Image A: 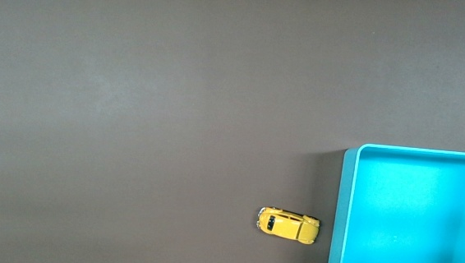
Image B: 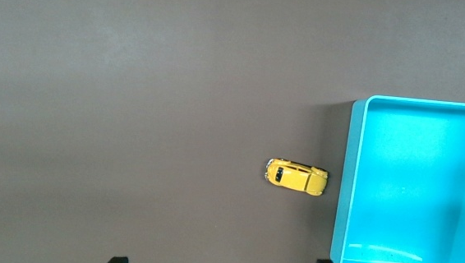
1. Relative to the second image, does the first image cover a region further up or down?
Up.
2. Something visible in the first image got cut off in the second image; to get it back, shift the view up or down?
Up.
